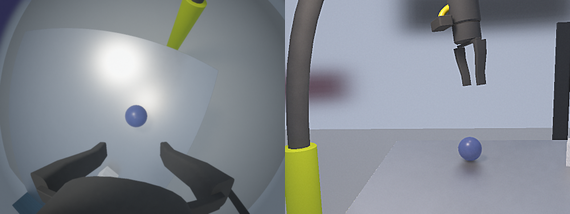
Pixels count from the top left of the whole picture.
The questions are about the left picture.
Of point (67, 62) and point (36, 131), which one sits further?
point (36, 131)

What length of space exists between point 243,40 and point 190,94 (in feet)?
6.11

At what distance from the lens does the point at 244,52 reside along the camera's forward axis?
1.04 m

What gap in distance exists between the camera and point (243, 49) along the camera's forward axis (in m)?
1.04

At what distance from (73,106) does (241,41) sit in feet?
6.87

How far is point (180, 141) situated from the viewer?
315mm

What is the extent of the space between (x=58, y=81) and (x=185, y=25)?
1.824 ft

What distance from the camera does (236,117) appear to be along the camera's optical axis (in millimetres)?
1160

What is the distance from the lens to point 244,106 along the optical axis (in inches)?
44.63

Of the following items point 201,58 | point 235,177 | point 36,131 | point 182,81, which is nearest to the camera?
point 182,81

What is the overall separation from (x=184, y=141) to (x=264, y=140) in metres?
2.37

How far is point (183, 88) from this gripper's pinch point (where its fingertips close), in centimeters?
23.0

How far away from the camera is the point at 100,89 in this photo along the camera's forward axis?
0.31 metres

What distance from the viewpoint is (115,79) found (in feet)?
1.01

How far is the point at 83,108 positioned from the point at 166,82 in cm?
26.0

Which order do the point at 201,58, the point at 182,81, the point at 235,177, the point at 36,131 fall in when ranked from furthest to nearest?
the point at 235,177 > the point at 201,58 > the point at 36,131 > the point at 182,81

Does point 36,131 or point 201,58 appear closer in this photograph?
point 36,131

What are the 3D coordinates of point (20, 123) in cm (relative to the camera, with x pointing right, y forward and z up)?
(-67.6, 36.1, -9.3)

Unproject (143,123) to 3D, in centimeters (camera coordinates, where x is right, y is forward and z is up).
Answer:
(0.2, 26.9, -3.9)

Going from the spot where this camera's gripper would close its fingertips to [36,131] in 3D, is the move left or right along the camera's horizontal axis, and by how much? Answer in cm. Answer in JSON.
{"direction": "left", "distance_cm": 48.4}

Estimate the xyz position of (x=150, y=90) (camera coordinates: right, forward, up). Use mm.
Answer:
(20, 304, 45)

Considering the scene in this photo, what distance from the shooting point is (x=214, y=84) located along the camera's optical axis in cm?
29.0

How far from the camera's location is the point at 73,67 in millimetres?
310

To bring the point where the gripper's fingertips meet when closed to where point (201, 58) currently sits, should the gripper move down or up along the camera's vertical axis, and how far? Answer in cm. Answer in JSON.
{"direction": "up", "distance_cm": 62.4}

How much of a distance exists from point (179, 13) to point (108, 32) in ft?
0.98

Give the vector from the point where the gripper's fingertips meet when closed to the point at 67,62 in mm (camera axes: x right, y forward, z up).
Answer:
(-245, 173, 206)
